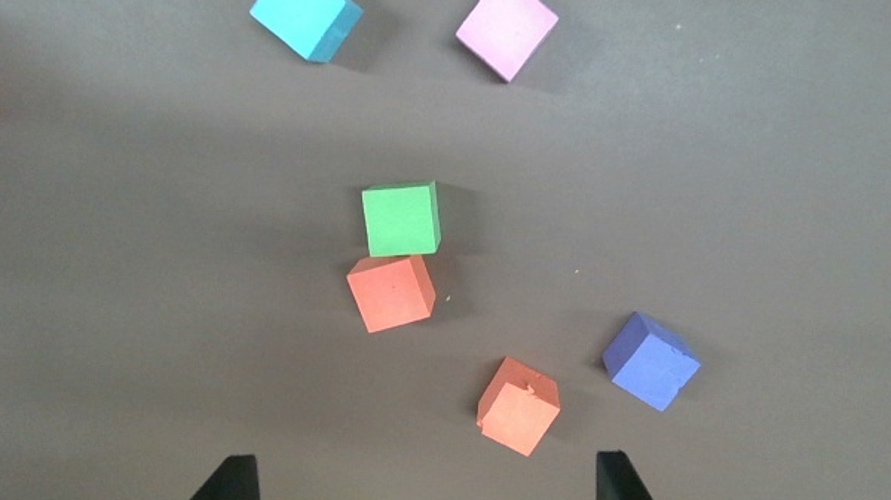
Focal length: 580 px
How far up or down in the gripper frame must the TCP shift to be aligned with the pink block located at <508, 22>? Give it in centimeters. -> 20.6 up
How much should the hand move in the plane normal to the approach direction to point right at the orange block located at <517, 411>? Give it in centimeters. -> 6.2 right / 13.6 down
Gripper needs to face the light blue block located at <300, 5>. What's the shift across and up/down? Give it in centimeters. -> 12.1 left / 22.4 up
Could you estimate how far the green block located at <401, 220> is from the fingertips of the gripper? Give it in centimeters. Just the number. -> 35.6
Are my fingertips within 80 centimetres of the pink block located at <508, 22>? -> Yes.
